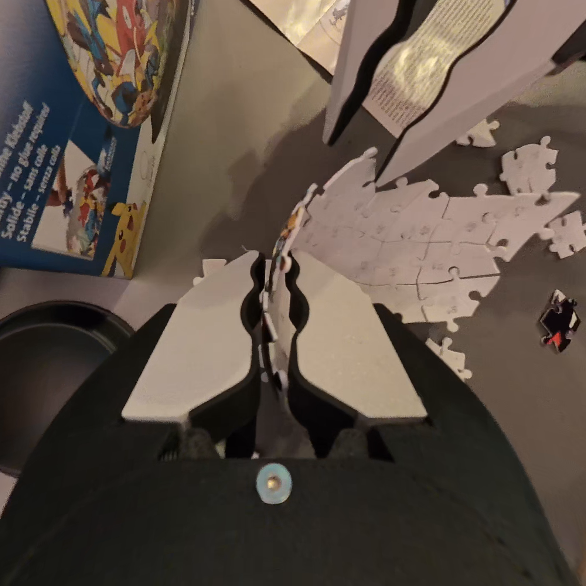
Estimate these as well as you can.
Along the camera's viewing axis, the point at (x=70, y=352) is 14.2 cm out.
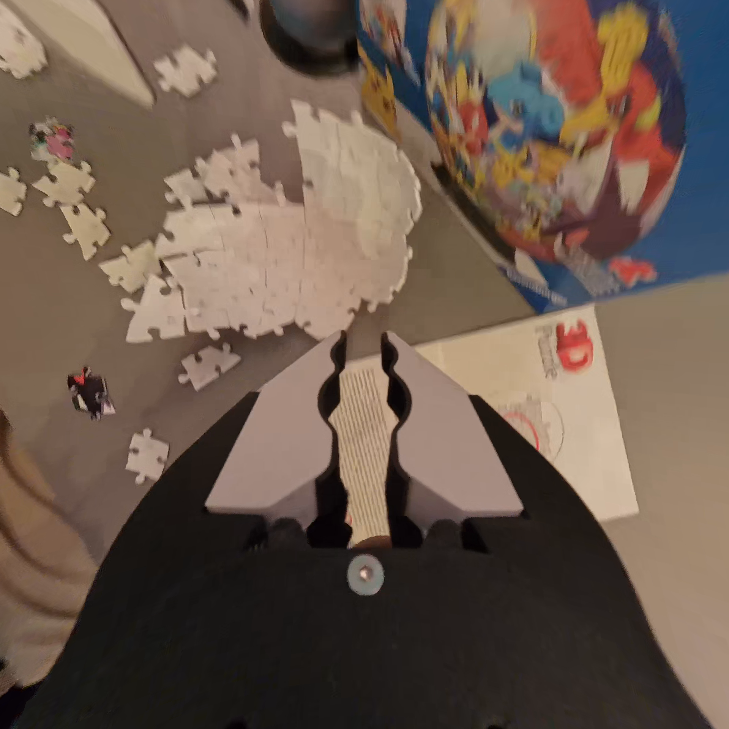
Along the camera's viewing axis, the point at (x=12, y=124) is 21.9 cm out.
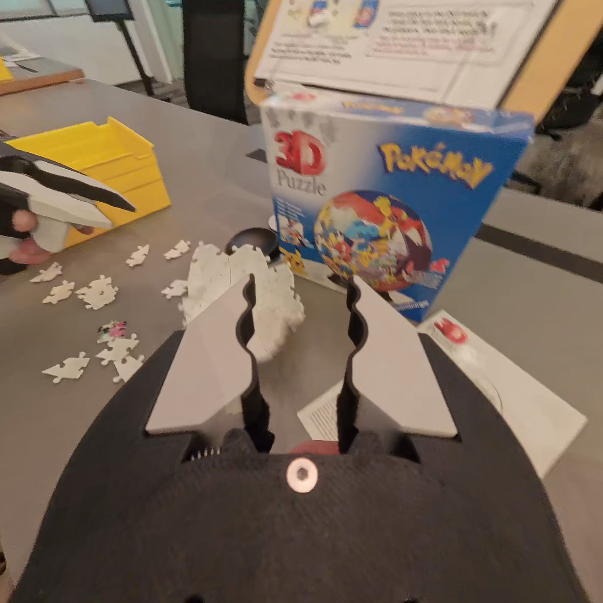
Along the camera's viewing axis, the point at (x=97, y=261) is 38.3 cm out.
